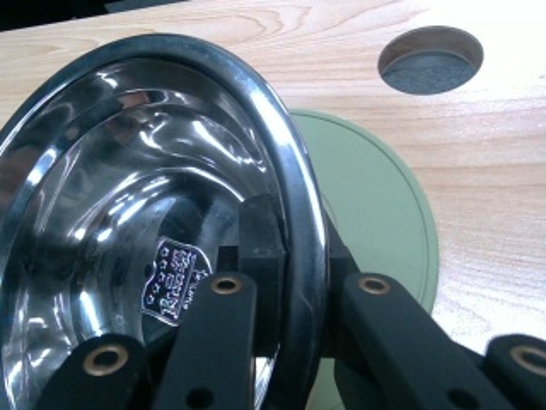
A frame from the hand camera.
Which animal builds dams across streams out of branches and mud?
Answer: Beavers build dams across streams out of branches and mud.
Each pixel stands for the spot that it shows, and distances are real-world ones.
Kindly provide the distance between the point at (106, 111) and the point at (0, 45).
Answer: 33 cm
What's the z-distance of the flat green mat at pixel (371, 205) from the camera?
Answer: Approximately 17 cm.
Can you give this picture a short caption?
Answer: Gripper holding a shiny bowl by its rim
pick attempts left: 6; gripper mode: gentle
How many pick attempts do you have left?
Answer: I have 6 pick attempts left.
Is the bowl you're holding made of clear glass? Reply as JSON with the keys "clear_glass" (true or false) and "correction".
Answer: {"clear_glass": false, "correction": "The bowl is shiny, silver-coloured metal, not clear glass."}
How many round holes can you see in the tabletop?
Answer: Just one.
